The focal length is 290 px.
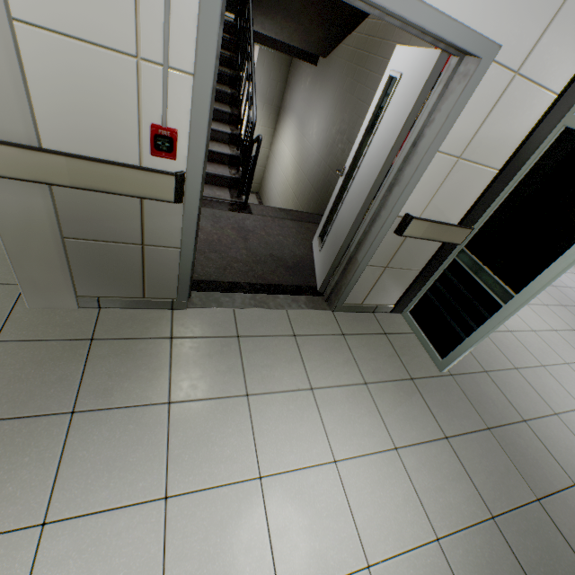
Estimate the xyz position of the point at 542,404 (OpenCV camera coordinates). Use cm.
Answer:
(251, 116, 284)

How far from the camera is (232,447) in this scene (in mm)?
1727

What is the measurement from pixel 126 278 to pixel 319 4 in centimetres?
439

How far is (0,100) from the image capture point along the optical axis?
121 centimetres

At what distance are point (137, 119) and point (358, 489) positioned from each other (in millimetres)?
2402

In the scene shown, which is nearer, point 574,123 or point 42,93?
point 42,93

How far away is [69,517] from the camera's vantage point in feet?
4.31

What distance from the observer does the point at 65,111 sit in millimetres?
1315

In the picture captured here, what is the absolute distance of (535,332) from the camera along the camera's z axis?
12.6 feet

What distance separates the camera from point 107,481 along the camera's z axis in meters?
1.45

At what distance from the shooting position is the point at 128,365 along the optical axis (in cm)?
190

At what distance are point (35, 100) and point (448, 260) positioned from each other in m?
3.05

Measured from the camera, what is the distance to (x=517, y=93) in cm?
179

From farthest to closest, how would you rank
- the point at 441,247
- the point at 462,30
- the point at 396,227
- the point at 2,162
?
the point at 441,247 > the point at 396,227 > the point at 462,30 > the point at 2,162

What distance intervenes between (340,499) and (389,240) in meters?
1.87

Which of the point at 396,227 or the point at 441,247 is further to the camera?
the point at 441,247

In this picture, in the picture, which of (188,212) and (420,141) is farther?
(420,141)

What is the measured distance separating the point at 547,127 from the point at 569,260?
929 millimetres

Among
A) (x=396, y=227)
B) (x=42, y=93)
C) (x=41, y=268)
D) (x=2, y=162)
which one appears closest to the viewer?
(x=42, y=93)

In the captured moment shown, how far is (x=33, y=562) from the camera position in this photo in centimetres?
119

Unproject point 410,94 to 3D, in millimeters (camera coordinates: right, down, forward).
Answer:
(860, -1351, 2016)

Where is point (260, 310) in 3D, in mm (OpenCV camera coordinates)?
(-242, 209, 2621)

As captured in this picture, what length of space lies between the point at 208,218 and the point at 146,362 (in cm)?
202
